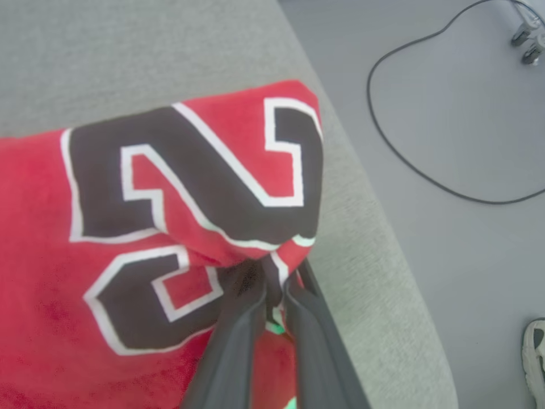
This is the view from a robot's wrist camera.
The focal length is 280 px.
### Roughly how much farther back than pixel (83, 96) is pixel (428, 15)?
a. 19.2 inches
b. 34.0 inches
a

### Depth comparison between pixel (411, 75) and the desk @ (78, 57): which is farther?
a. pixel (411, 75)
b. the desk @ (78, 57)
a

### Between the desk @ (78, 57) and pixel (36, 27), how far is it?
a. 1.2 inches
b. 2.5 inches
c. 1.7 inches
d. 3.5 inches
c

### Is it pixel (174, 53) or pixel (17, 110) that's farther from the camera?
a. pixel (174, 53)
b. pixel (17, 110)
a

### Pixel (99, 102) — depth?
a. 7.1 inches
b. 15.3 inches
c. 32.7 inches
a

